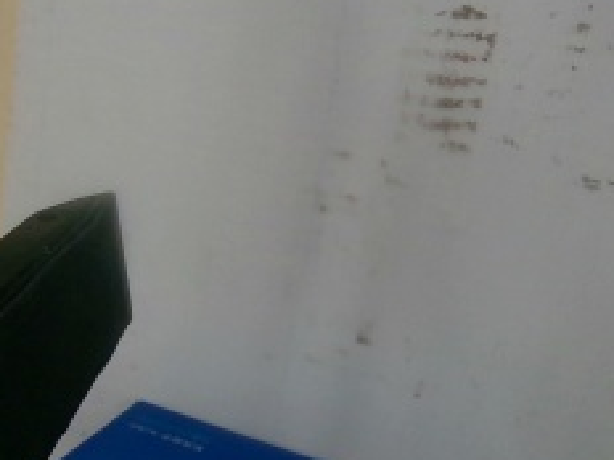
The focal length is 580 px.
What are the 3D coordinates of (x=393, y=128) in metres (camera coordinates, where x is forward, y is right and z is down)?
(0.297, 0.045, -0.053)

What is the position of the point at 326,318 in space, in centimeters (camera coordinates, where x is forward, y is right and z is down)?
(32.6, 1.1, 4.9)

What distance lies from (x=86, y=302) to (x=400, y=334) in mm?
249

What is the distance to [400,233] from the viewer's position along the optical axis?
1.002ft

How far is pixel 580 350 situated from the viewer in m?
0.290

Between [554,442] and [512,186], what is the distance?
0.138 metres

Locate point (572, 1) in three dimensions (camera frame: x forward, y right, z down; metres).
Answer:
(0.262, 0.127, -0.109)

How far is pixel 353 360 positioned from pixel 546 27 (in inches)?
7.92

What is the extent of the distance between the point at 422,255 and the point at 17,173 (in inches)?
10.15

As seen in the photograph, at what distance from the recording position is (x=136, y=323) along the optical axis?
36.2 centimetres

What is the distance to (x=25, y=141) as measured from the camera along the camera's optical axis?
36.3cm

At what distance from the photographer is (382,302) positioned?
0.315m

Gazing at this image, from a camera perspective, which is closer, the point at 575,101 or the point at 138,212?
the point at 575,101

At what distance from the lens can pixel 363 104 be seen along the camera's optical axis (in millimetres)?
299

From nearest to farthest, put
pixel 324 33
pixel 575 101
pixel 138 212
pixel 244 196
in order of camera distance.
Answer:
pixel 575 101
pixel 324 33
pixel 244 196
pixel 138 212

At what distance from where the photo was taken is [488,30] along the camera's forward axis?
27.5 cm

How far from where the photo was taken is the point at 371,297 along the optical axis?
316 millimetres

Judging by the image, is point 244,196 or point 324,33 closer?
point 324,33

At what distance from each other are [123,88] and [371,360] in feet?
0.697

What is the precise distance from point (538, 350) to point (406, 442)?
0.297 feet

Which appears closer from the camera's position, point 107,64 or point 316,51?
point 316,51

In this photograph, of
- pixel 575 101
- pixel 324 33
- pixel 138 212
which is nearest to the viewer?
pixel 575 101

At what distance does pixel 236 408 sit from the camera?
0.352 meters
